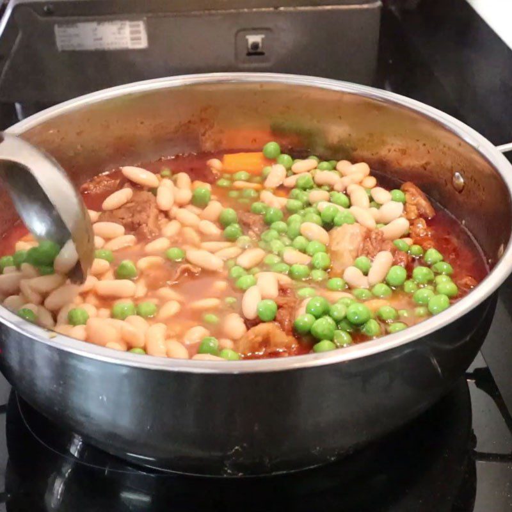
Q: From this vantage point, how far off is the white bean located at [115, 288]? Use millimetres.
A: Roughly 539 mm.
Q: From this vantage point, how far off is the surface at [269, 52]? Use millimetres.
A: Roughly 669 mm.
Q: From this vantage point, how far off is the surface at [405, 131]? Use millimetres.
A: Roughly 605 mm.
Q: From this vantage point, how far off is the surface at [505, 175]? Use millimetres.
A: Roughly 514 mm.
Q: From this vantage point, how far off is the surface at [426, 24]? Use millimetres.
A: Roughly 704 mm.
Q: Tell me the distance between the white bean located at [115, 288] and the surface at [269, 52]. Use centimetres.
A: ~21.1 cm
